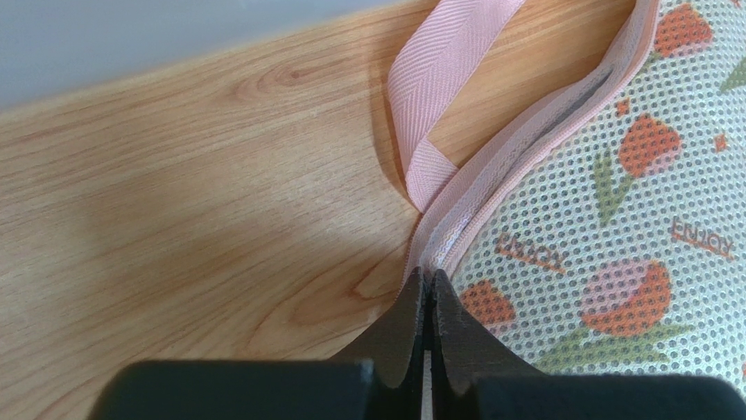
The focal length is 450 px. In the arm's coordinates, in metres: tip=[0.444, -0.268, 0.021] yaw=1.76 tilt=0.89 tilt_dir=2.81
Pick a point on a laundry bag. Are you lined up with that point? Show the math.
Laundry bag: pixel (690, 177)
Going straight down, the gripper lands at: (416, 274)
Offset right in the picture ≈ 0.088 m
Offset up in the picture ≈ 0.034 m
Picture right, in the arm's axes = (cos(yaw), sin(yaw)) = (cos(1.76), sin(1.76)) = (-0.188, 0.982)
Picture up, in the arm's axes = (-sin(yaw), cos(yaw)) = (-0.982, -0.188)
Move = offset right * picture right + offset up * picture up = 0.088 * (-0.188, 0.982) + 0.034 * (-0.982, -0.188) = (-0.050, 0.080) m
Target = tip + move = (0.444, -0.268) + (-0.050, 0.080) = (0.394, -0.188) m
Length of the move = sqrt((-0.050)^2 + 0.080^2) = 0.094 m
Lined up (within 0.02 m)? 0.094 >= 0.02, so no
